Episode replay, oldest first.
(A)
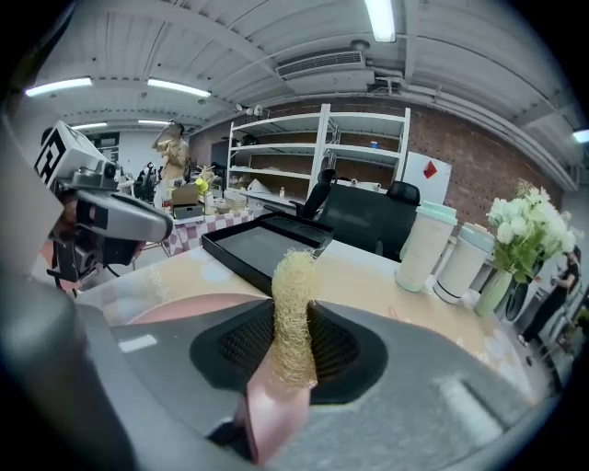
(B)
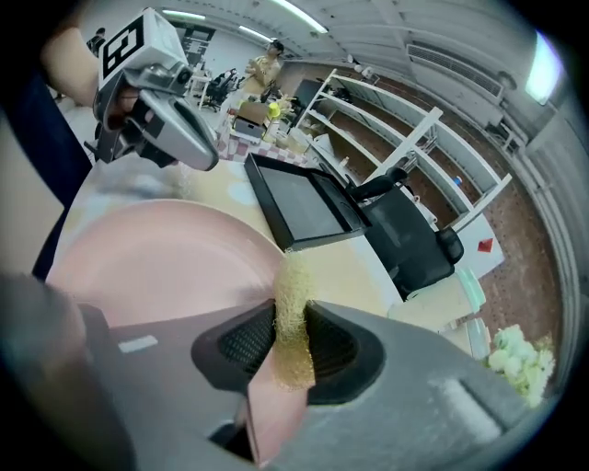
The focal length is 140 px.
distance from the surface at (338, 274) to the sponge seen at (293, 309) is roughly 0.17 m
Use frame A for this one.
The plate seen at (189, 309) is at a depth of 0.13 m.
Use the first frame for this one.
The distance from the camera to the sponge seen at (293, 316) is 0.09 m.
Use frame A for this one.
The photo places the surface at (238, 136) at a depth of 2.56 m.
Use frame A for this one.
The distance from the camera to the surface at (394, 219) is 1.13 m.
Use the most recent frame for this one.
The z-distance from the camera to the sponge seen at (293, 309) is 0.09 m.
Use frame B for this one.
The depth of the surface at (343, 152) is 2.14 m.
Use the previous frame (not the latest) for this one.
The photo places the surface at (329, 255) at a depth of 0.35 m.
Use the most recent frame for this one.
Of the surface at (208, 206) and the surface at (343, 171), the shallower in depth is the surface at (208, 206).
